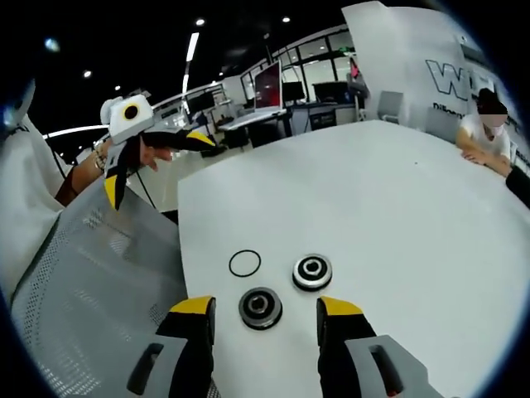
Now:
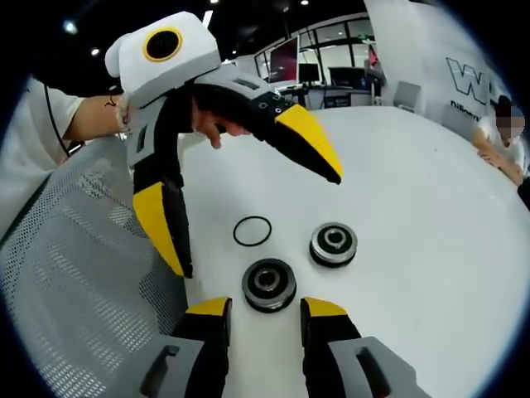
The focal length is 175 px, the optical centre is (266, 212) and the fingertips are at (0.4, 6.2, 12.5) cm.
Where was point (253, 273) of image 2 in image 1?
[247, 299]
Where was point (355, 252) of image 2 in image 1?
[331, 277]
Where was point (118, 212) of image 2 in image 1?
[118, 241]
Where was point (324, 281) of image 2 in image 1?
[305, 303]
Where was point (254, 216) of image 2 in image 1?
[246, 250]
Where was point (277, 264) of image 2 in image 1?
[265, 291]
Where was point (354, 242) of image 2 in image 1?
[329, 269]
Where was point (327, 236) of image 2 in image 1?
[306, 267]
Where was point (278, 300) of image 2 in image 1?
[269, 319]
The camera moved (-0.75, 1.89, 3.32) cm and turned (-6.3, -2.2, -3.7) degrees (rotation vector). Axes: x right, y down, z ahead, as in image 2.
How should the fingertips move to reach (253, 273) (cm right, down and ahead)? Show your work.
In image 1: (247, 299)
Lens distortion: small
Without the rotation = (247, 299) rotated by (6.3, 2.2, 3.7) degrees = (250, 275)
Disparity in x = 250 - 253 = -3 px, too small to triangulate
Depth by eye: about 13.3 cm
Right of the camera: about -1.0 cm
Down from the camera: about 4.8 cm
Offset = (right, down, depth) - fingertips = (-1.0, 4.8, 13.3) - (0.4, 6.2, 12.5) = (-1.4, -1.4, 0.8) cm
Between the fingers? maybe
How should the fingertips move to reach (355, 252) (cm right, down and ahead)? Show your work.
In image 1: (331, 277)
Lens distortion: too large to triangulate
Depth by eye: about 13.5 cm
Right of the camera: about 7.7 cm
Down from the camera: about 3.5 cm
Offset = (right, down, depth) - fingertips = (7.7, 3.5, 13.5) - (0.4, 6.2, 12.5) = (7.3, -2.7, 1.0) cm
Between the fingers? no
